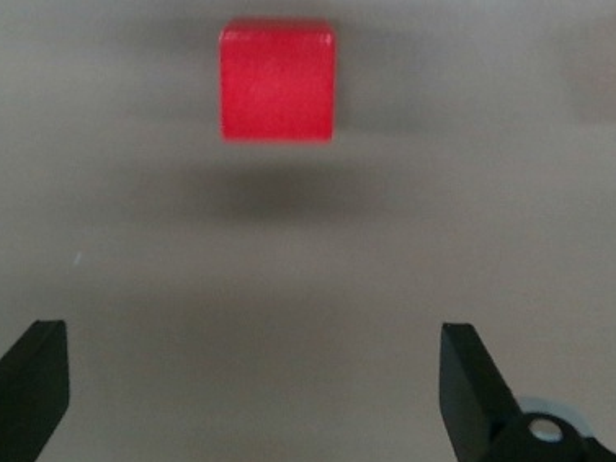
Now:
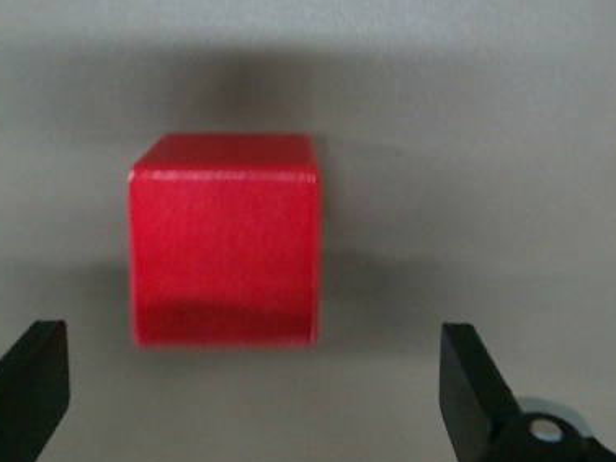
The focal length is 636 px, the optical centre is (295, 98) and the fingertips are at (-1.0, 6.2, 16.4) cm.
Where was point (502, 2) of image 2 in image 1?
out of view
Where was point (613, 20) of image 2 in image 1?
out of view
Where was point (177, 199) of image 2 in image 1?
[248, 52]
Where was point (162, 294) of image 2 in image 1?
[239, 113]
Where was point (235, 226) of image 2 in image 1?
[284, 69]
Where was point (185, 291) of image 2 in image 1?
[253, 111]
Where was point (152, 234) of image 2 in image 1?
[234, 75]
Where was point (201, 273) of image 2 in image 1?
[263, 100]
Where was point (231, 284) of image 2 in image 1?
[281, 107]
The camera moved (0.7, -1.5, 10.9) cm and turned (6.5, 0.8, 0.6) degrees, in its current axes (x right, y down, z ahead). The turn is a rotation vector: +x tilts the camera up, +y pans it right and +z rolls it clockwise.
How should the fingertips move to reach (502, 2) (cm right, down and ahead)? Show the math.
In image 1: out of view, so can't triangulate
Estimated depth ≈ 21.0 cm
Right of the camera = (x − centre x) × depth ÷ focal length = (502 − 295) × 21.0 ÷ 636 = 6.8 cm
Down from the camera = (y − centre y) × depth ÷ focal length = (2 − 98) × 21.0 ÷ 636 = -3.2 cm
Offset = (right, down, depth) − fingertips = (6.8, -3.2, 21.0) − (-1.0, 6.2, 16.4) = (7.8, -9.4, 4.6) cm
Would closing now pinch that exact spot? no
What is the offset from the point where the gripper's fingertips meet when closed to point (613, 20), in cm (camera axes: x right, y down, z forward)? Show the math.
In image 1: out of view, so can't triangulate
Estimated depth ≈ 21.2 cm
Right of the camera = (x − centre x) × depth ÷ focal length = (613 − 295) × 21.2 ÷ 636 = 10.6 cm
Down from the camera = (y − centre y) × depth ÷ focal length = (20 − 98) × 21.2 ÷ 636 = -2.6 cm
Offset = (right, down, depth) − fingertips = (10.6, -2.6, 21.2) − (-1.0, 6.2, 16.4) = (11.6, -8.8, 4.8) cm
Would closing now pinch that exact spot? no
